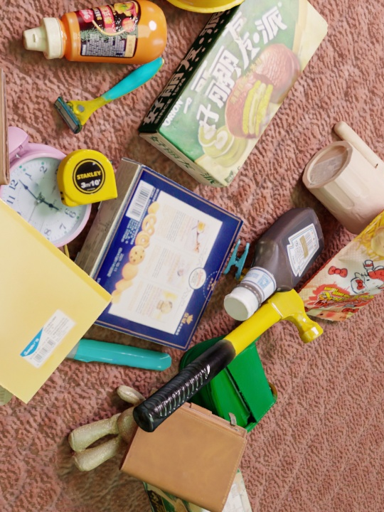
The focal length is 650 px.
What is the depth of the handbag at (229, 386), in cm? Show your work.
Edge pixels: (209, 338), (250, 432)
Real size parallel to the image plane: about 13.4 cm
Size in the image = sqrt((250 - 209)^2 + (432 - 338)^2) = 103 px
Depth = focal length * real size / size in the image = 650 * 13.4 / 103 = 84.6 cm
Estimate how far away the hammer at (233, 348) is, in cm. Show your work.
Edge pixels: (133, 411), (305, 313)
Real size parallel to the image plane: about 23.7 cm
Size in the image = sqrt((305 - 133)^2 + (411 - 313)^2) = 198 px
Depth = focal length * real size / size in the image = 650 * 23.7 / 198 = 77.8 cm
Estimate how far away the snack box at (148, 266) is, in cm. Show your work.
Edge pixels: (184, 187), (118, 332)
Real size parallel to the image plane: about 18.5 cm
Size in the image = sqrt((184 - 118)^2 + (332 - 187)^2) = 159 px
Depth = focal length * real size / size in the image = 650 * 18.5 / 159 = 75.6 cm
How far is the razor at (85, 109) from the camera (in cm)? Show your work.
Edge pixels: (69, 126), (161, 57)
Real size parallel to the image plane: about 12.8 cm
Size in the image = sqrt((161 - 69)^2 + (126 - 57)^2) = 115 px
Depth = focal length * real size / size in the image = 650 * 12.8 / 115 = 72.3 cm
